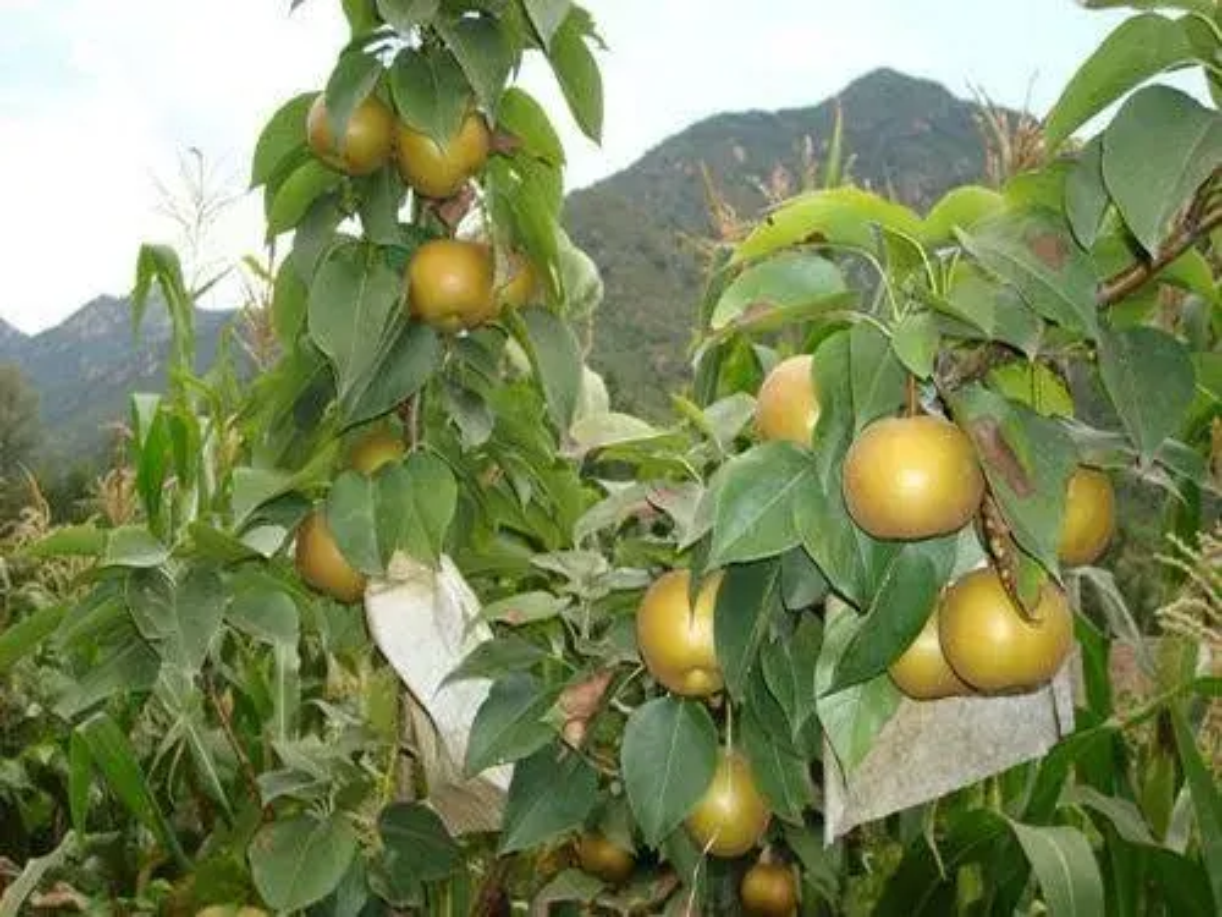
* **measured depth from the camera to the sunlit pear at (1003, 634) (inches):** 50
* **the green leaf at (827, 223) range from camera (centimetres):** 135
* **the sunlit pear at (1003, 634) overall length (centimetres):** 8
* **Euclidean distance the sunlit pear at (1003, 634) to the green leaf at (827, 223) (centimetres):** 27
